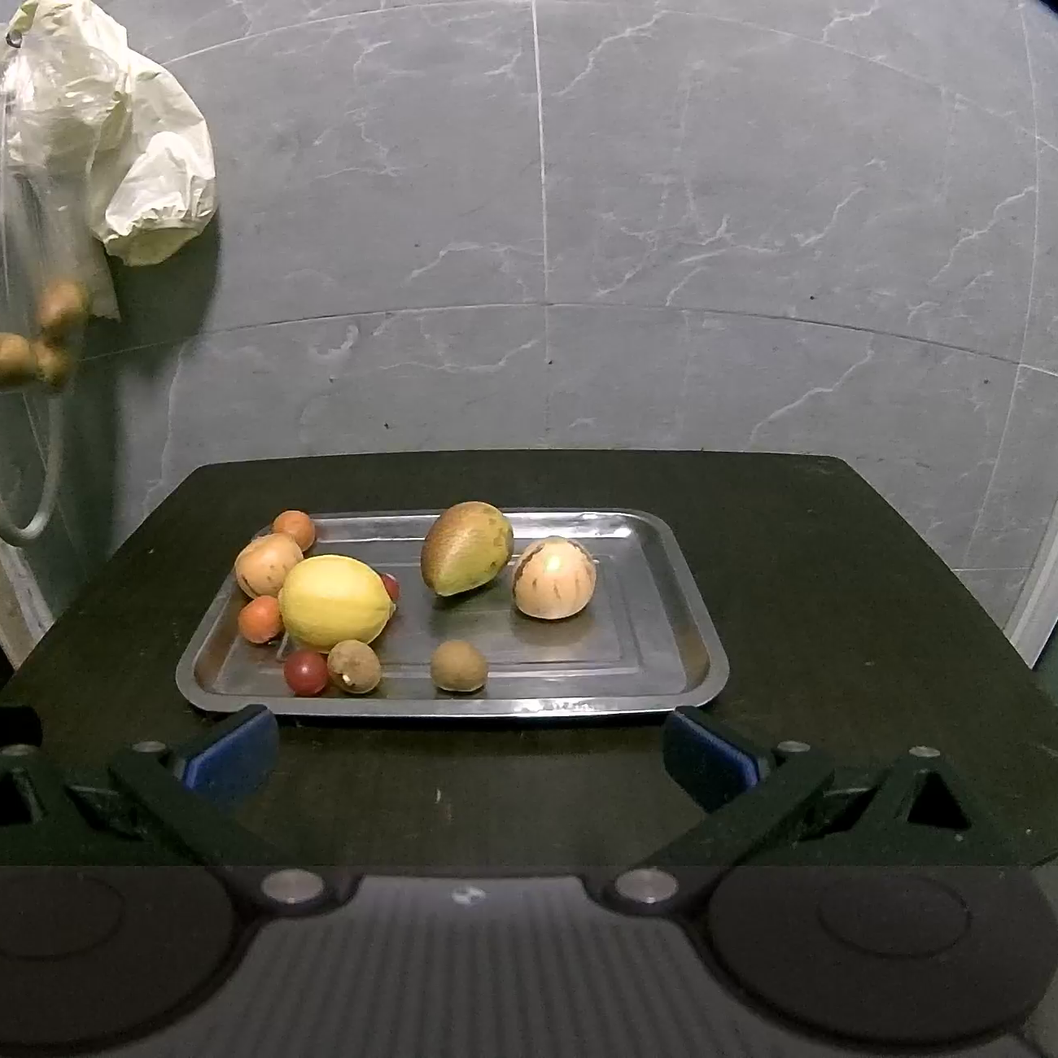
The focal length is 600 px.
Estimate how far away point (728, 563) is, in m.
0.392
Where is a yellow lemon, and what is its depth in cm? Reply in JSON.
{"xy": [332, 601], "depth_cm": 31.3}
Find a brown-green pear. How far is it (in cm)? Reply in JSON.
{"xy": [466, 548], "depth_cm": 35.9}
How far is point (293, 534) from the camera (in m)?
0.419
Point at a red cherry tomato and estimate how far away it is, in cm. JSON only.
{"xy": [306, 673], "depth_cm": 30.3}
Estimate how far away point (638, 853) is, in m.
0.221
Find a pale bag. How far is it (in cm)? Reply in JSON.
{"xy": [147, 179], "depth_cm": 39.3}
